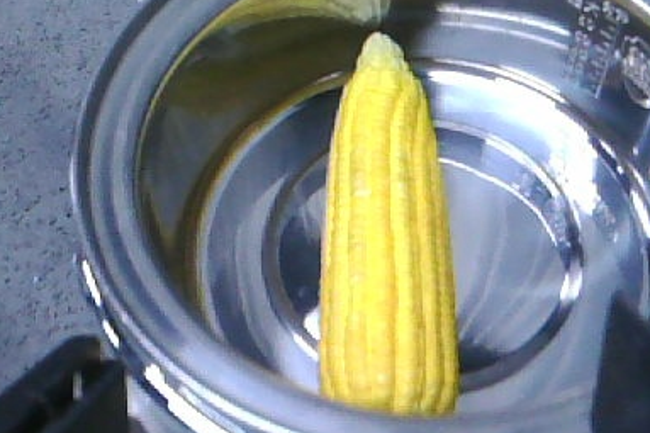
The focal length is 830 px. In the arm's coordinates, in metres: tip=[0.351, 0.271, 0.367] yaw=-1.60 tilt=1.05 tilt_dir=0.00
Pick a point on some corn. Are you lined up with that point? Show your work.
Corn: pixel (387, 233)
Where the gripper would land, going straight down: below the image
Gap right in the image: about 0.005 m
Gap up in the image: about 0.121 m
Image right, in the arm's axes = (cos(yaw), sin(yaw)) = (cos(-1.60), sin(-1.60)) = (-0.029, -1.000)
Image up, in the arm's axes = (-sin(yaw), cos(yaw)) = (1.000, -0.029)
Move = gap right * image right + gap up * image up = 0.005 * (-0.029, -1.000) + 0.121 * (1.000, -0.029) = (0.121, -0.009) m
New position = tip + move = (0.351, 0.271) + (0.121, -0.009) = (0.472, 0.262) m
Length of the move = sqrt(0.121^2 + (-0.009)^2) = 0.121 m
Lined up (within 0.02 m)? 0.121 >= 0.02, so no
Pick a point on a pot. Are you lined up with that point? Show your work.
Pot: pixel (523, 240)
Where the gripper would land, going straight down: below the image
Gap right in the image: about 0.064 m
Gap up in the image: about 0.153 m
Image right, in the arm's axes = (cos(yaw), sin(yaw)) = (cos(-1.60), sin(-1.60)) = (-0.029, -1.000)
Image up, in the arm's axes = (-sin(yaw), cos(yaw)) = (1.000, -0.029)
Move = gap right * image right + gap up * image up = 0.064 * (-0.029, -1.000) + 0.153 * (1.000, -0.029) = (0.151, -0.068) m
New position = tip + move = (0.351, 0.271) + (0.151, -0.068) = (0.502, 0.203) m
Length of the move = sqrt(0.151^2 + (-0.068)^2) = 0.166 m
Lined up (within 0.02 m)? 0.166 >= 0.02, so no
